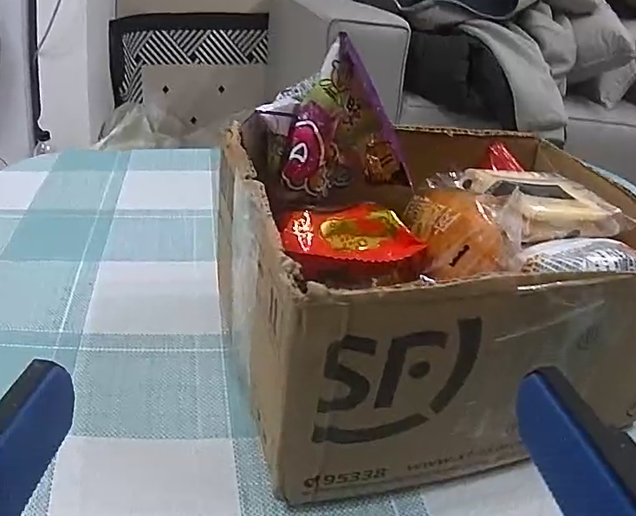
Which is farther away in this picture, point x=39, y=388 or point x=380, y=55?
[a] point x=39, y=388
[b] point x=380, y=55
[b]
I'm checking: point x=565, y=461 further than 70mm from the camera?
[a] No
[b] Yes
[b]
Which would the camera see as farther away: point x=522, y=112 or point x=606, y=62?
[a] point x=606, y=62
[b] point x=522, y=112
[a]
